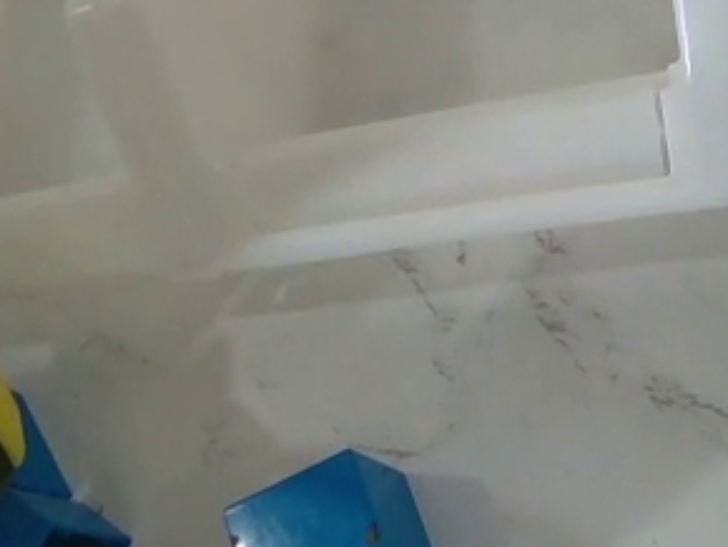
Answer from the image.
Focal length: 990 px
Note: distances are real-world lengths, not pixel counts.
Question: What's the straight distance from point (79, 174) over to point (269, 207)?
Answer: ~10.2 centimeters

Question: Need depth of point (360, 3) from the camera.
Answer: ~27.8 centimeters

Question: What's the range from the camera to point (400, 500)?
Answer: ~21.4 centimeters

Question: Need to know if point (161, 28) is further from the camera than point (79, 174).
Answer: no

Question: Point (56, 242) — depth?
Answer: ~24.4 centimeters

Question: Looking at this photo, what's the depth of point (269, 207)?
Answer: ~22.2 centimeters

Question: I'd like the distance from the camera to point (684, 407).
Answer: ~20.9 centimeters

